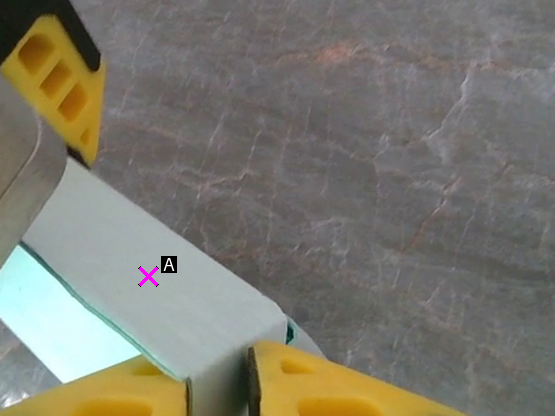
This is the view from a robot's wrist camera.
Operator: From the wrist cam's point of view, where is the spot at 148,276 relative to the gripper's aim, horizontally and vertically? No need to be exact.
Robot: 15 millimeters left and 14 millimeters up
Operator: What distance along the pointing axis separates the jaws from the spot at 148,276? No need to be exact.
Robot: 8 millimeters
